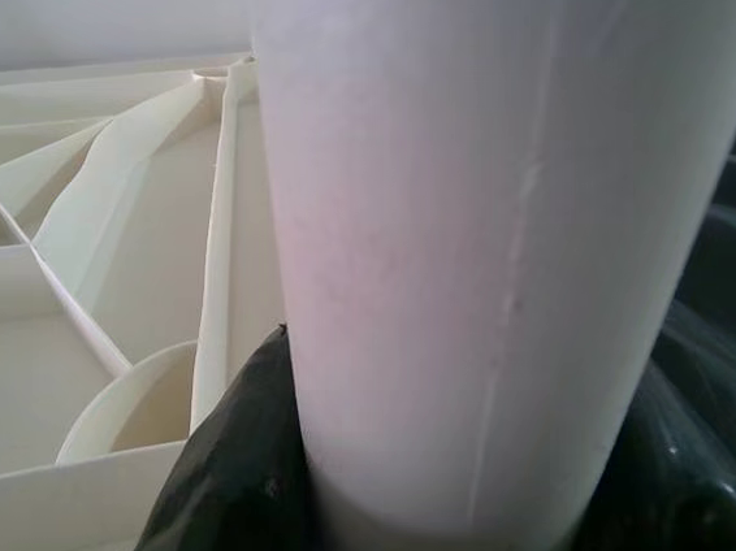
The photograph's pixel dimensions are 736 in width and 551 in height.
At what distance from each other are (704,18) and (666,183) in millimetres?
14

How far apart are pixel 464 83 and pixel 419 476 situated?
0.124ft

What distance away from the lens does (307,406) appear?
0.059 metres

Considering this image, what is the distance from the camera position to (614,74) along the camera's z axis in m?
0.041

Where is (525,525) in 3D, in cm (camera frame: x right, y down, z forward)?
(1.7, 2.7, 5.5)

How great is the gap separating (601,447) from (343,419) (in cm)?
2.8

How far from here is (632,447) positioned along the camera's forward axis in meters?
0.056

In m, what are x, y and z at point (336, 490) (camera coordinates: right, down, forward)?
(-0.004, 0.025, 0.060)

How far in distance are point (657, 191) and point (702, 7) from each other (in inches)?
0.61

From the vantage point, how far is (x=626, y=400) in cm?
5.5

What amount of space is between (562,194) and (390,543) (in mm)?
42

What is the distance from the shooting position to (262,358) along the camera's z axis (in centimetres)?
7.1

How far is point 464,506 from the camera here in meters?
0.054

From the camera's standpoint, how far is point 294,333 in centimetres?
5.9

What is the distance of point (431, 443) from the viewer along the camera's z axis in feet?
0.169

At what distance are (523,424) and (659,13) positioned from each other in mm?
37

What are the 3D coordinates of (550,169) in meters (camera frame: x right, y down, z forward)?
(0.016, -0.009, 0.045)

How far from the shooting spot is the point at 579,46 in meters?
0.040
